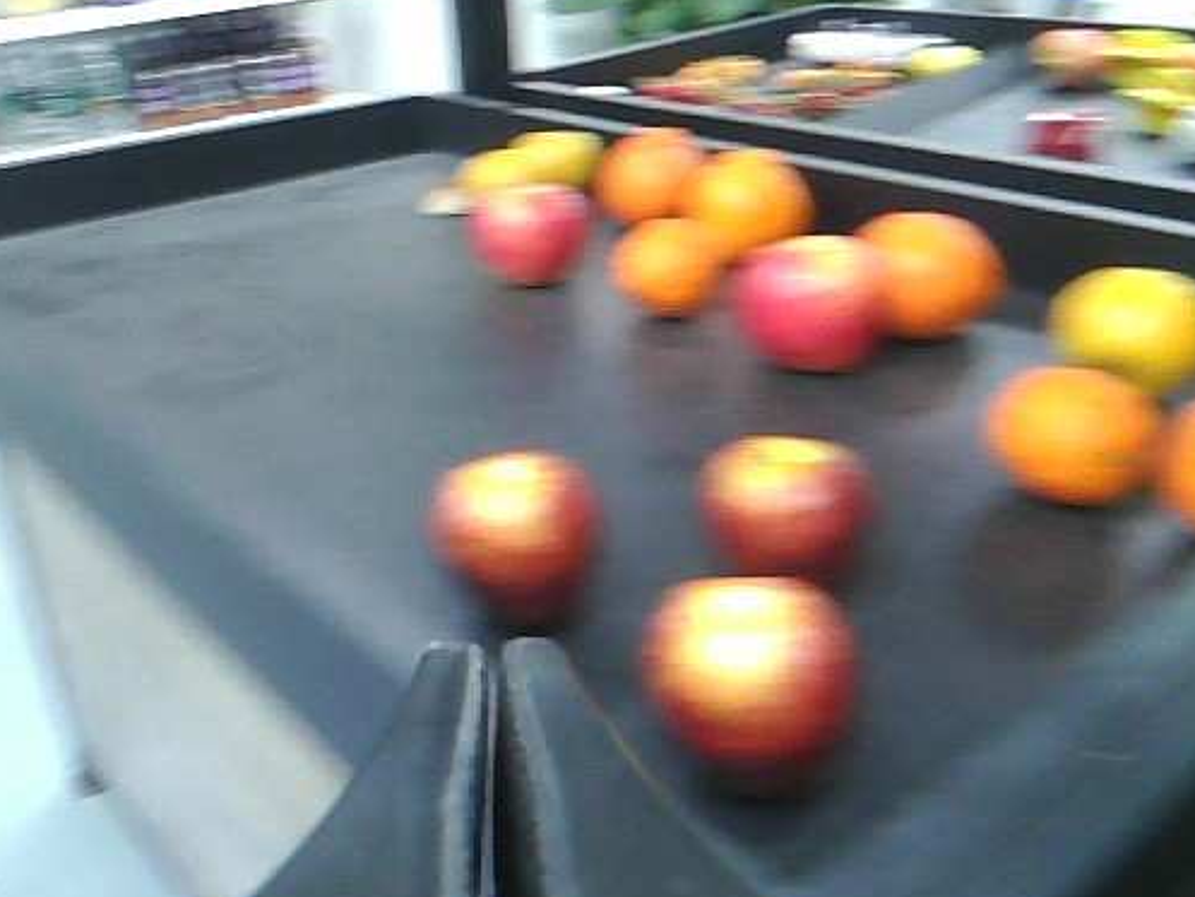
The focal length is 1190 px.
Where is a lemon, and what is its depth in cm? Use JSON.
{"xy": [1148, 325], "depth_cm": 72.3}
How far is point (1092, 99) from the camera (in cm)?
153.9
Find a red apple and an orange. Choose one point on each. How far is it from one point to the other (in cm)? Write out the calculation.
Red apple: at (811, 289), depth: about 79.2 cm
Orange: at (1073, 434), depth: about 62.2 cm
Offset across the image: about 13.0 cm
Depth offset = 79.2 - 62.2 = 17.0 cm
Distance = sqrt(offset across the image^2 + depth offset^2) = sqrt(13.0^2 + 17.0^2) = 21.4 cm
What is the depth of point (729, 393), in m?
0.815
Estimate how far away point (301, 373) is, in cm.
88.6
